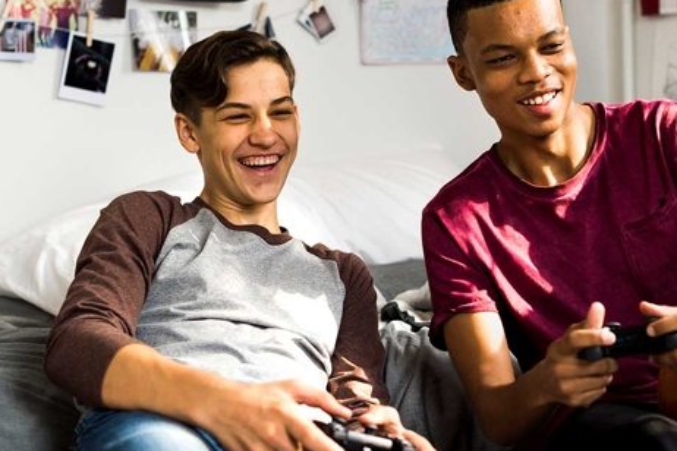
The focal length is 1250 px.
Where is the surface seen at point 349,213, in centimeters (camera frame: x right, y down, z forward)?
(2, -3, 260)

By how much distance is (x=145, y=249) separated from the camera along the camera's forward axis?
152cm

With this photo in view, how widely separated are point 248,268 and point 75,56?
120cm

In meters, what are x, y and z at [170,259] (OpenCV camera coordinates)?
(-0.21, 0.04, 1.55)

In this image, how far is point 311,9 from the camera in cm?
286

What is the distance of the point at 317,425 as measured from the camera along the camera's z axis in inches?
48.7

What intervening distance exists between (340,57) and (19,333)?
4.02 ft

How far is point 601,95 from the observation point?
123 inches

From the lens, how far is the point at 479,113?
10.3 feet

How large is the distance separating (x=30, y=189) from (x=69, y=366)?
1.33 metres

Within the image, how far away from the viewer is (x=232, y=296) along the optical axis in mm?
1512

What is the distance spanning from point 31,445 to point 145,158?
1187 mm

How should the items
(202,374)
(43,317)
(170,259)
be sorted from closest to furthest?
(202,374) → (170,259) → (43,317)

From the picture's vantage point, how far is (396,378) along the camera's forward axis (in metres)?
1.77

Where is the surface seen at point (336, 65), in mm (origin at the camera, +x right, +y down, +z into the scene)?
(-5, -374, 2919)

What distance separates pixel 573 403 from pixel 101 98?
159cm

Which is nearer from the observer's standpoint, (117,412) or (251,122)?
(117,412)

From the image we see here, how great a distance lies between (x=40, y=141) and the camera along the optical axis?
2.61 m

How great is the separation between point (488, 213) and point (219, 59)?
402 mm

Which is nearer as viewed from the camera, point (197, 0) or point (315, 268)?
point (315, 268)

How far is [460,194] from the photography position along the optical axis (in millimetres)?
1626

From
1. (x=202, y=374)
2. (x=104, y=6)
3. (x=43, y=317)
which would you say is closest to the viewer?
(x=202, y=374)

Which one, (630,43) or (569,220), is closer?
(569,220)
